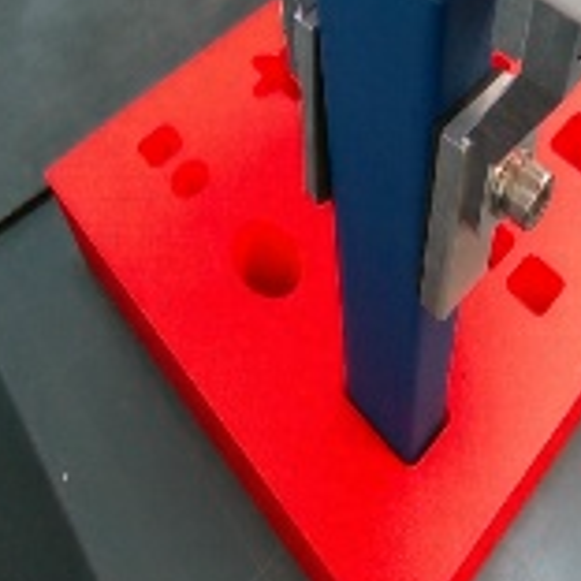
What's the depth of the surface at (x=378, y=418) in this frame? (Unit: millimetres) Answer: 197 mm
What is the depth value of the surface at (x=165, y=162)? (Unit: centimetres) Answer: 30.6 cm
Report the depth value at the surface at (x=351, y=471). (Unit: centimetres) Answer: 20.0 cm
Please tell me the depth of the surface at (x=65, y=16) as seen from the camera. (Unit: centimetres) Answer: 34.6 cm
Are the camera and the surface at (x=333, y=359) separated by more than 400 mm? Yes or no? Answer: No
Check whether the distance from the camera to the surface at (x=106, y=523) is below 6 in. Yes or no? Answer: No
